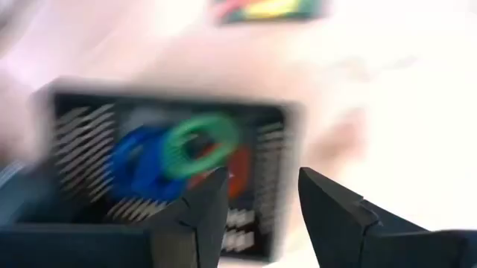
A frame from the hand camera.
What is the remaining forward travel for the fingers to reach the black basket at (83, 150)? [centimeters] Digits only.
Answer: 7.9
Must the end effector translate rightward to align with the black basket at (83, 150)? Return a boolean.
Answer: false
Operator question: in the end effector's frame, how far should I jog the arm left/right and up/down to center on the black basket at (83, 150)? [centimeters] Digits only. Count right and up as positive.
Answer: [-13.6, -2.0]
